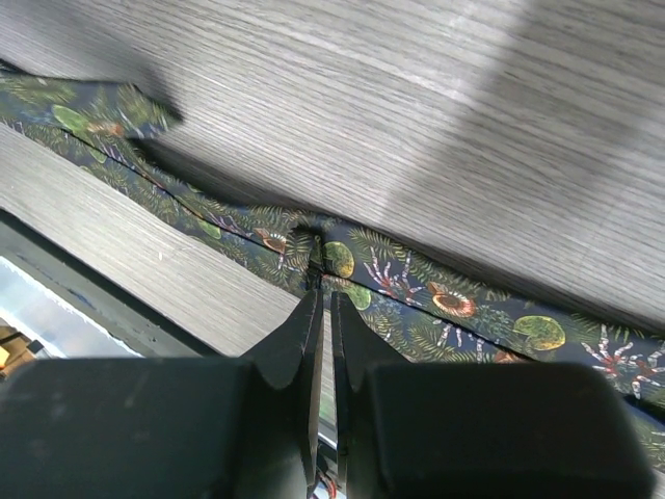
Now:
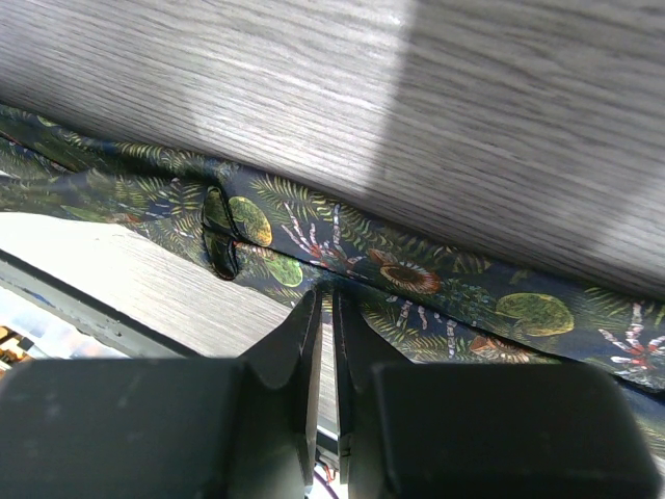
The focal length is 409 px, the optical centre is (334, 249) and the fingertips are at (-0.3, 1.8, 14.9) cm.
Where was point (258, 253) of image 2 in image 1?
[339, 282]
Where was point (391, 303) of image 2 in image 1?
[436, 325]
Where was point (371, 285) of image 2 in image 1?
[423, 310]
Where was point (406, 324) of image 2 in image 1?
[445, 344]
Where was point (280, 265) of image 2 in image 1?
[354, 292]
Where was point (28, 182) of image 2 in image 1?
[155, 212]
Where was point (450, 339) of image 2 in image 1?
[479, 354]
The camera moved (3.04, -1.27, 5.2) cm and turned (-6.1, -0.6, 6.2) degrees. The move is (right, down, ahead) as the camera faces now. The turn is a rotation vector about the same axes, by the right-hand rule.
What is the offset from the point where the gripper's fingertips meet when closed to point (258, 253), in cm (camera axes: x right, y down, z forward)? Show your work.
In image 1: (339, 282)
Lens distortion: small
With the camera's turn undone = (339, 282) rotated by (6.1, 0.6, -6.2) degrees = (344, 238)
Shift in x = 344 - 258 = 86 px
Pixels from centre = 344 - 334 = 10 px
Depth = (focal length * move right - pixels from centre * move ahead) / shift = (409 * 3.04 - 10 * 5.2) / 86 = (1243.36 - 52) / 86 = 1191.36 / 86 = 13.9 cm
Right of the camera = (x - centre x) * depth / focal length = (258 - 334) * 13.9 / 409 = -2.6 cm
Down from the camera = (y - centre y) * depth / focal length = (253 - 249) * 13.9 / 409 = 0.1 cm
Offset = (right, down, depth) - fingertips = (-2.6, 0.1, 13.9) - (-0.3, 1.8, 14.9) = (-2.3, -1.7, -1.0) cm
Would closing now pinch that exact spot? no
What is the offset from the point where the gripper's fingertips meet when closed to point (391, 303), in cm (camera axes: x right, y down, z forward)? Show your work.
In image 1: (436, 325)
Lens distortion: small
With the camera's turn undone = (436, 325) rotated by (6.1, 0.6, -6.2) degrees = (444, 269)
Shift in x = 444 - 391 = 53 px
Pixels from centre = 444 - 334 = 110 px
Depth = (focal length * move right - pixels from centre * move ahead) / shift = (409 * 3.04 - 110 * 5.2) / 53 = (1243.36 - 572) / 53 = 671.36 / 53 = 12.7 cm
Right of the camera = (x - centre x) * depth / focal length = (391 - 334) * 12.7 / 409 = 1.8 cm
Down from the camera = (y - centre y) * depth / focal length = (303 - 249) * 12.7 / 409 = 1.7 cm
Offset = (right, down, depth) - fingertips = (1.8, 1.7, 12.7) - (-0.3, 1.8, 14.9) = (2.1, -0.1, -2.2) cm
Would closing now pinch that exact spot? no
